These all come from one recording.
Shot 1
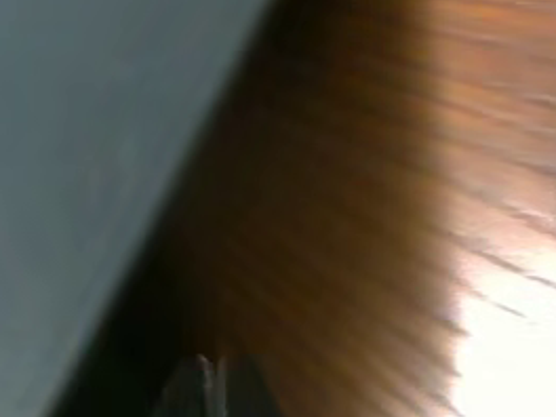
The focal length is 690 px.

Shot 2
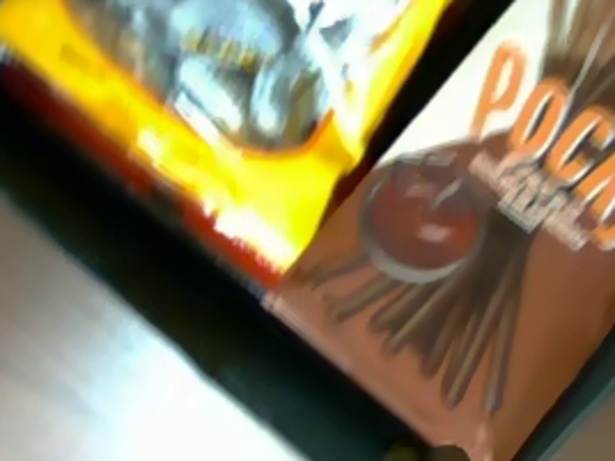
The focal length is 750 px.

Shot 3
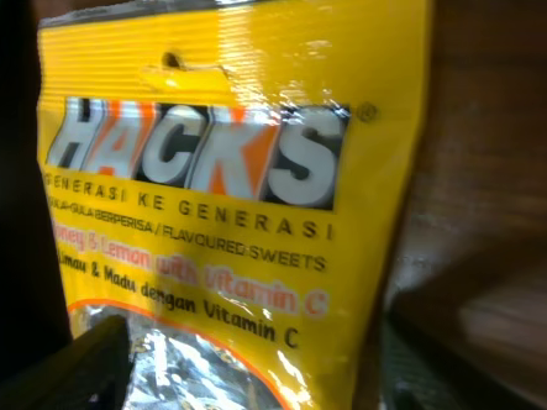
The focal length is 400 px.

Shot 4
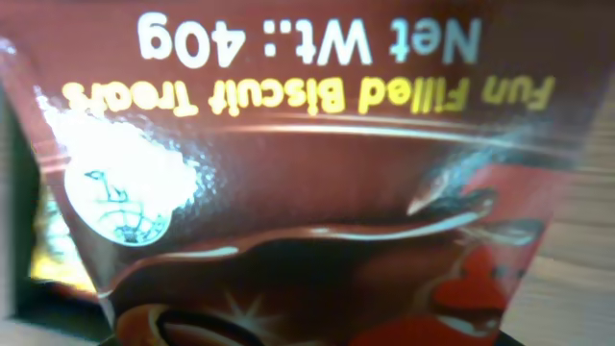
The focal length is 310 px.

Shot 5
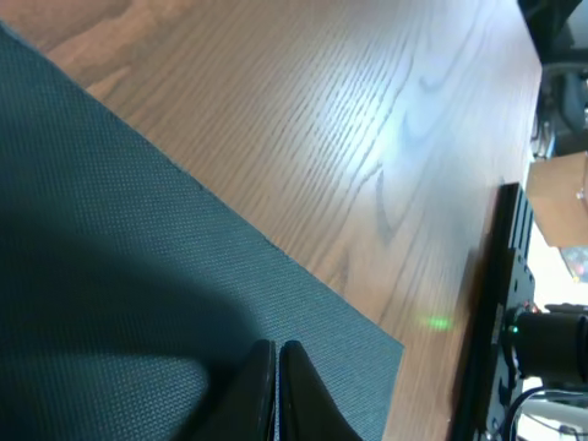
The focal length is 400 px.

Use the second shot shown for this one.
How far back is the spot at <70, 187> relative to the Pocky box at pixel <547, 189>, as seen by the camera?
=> 5.4 cm
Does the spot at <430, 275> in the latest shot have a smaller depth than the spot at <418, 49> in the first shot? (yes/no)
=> no
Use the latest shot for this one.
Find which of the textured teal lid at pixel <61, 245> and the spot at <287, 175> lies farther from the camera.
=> the spot at <287, 175>
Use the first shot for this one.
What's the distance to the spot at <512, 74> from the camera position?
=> 10.7 cm
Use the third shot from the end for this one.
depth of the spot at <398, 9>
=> 7.5 cm
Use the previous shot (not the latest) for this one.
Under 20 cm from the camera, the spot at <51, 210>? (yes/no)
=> no
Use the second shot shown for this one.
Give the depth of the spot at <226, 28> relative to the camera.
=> 19.9 cm
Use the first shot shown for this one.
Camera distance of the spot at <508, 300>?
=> 11.3 cm
